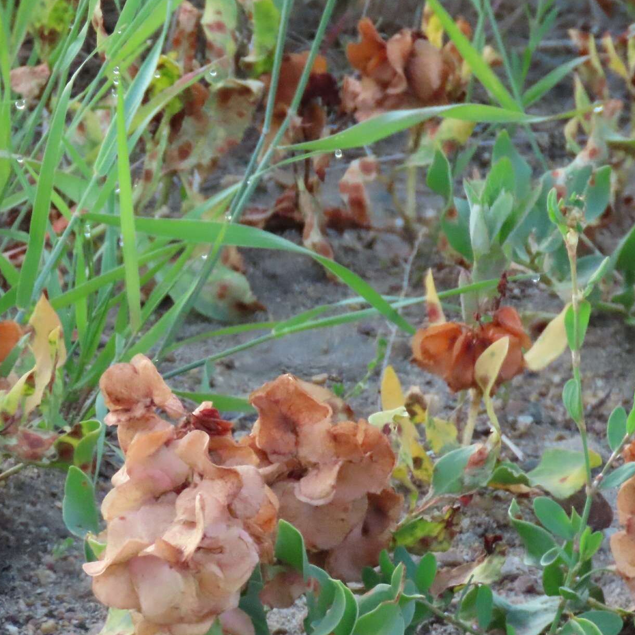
Give me the depth of the green grass blade at 255,240.
63.9 centimeters
